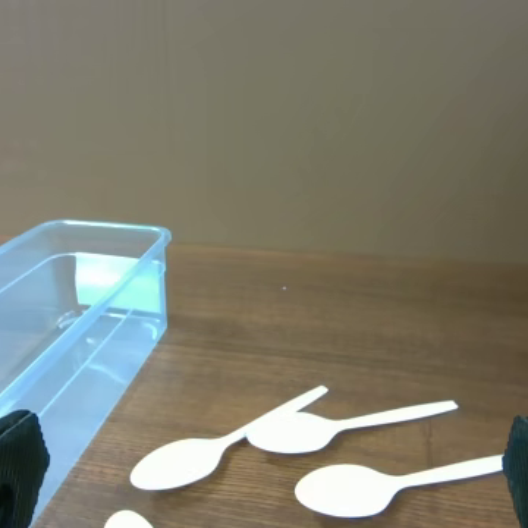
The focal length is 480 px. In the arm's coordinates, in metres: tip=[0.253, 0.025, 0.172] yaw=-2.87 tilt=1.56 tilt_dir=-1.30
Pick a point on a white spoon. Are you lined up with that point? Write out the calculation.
White spoon: at (345, 490)
Where the gripper would land, going straight down: below the image
Error right in the image ≈ 0.046 m
Error up in the image ≈ 0.134 m
Image right, in the arm's axes = (cos(yaw), sin(yaw)) = (cos(-2.87), sin(-2.87)) = (-0.963, -0.268)
Image up, in the arm's axes = (-sin(yaw), cos(yaw)) = (0.268, -0.963)
Move = error right × image right + error up × image up = 0.046 × (-0.963, -0.268) + 0.134 × (0.268, -0.963) = (-0.008, -0.141) m
Target = tip + move = (0.253, 0.025) + (-0.008, -0.141) = (0.245, -0.116) m
Length of the move = √((-0.008)² + (-0.141)²) = 0.141 m
Lined up (within 0.02 m)? 0.141 ≥ 0.02, so no
